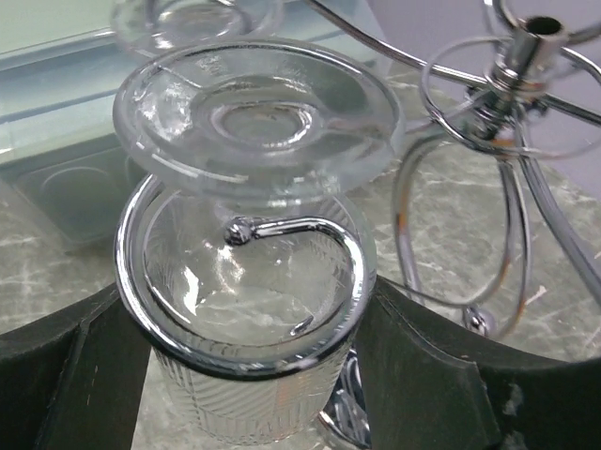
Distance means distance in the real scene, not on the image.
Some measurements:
Q: How far is the spot at pixel (122, 183) to the spot at pixel (0, 182)? A rough figure will do.
A: Roughly 0.10 m
Q: Determine whether the spot at pixel (241, 43) or the spot at pixel (122, 183) is closer to the camera.
A: The spot at pixel (241, 43)
Q: What distance separates the spot at pixel (251, 47) from the camera? A rough figure will do.
A: Roughly 0.10 m
Q: Measure how far the spot at pixel (333, 94) and the spot at pixel (593, 239) are from each other. A rough figure will do.
A: Roughly 0.52 m
Q: State how much farther from the camera the spot at pixel (593, 239) is than the spot at pixel (0, 182). A rough figure will do.
A: Roughly 0.17 m
